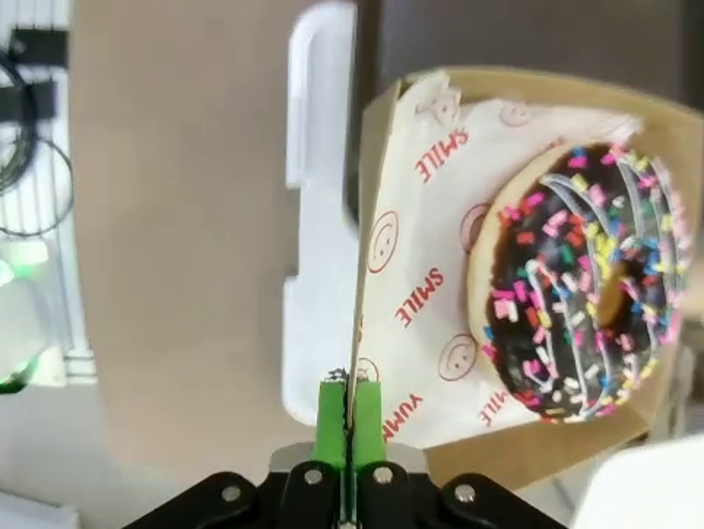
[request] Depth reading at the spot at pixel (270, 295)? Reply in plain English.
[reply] The camera sees the spot at pixel (270, 295) at a depth of 587 millimeters.
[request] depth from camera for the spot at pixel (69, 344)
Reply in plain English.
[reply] Along the camera's viewing axis, the spot at pixel (69, 344) is 737 millimeters out.
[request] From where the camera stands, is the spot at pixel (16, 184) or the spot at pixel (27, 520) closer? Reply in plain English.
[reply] Looking at the spot at pixel (16, 184) and the spot at pixel (27, 520), what sits nearer the lens is the spot at pixel (16, 184).
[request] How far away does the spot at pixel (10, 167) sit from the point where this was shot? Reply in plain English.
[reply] Seen from the camera, the spot at pixel (10, 167) lies at a depth of 637 millimeters.
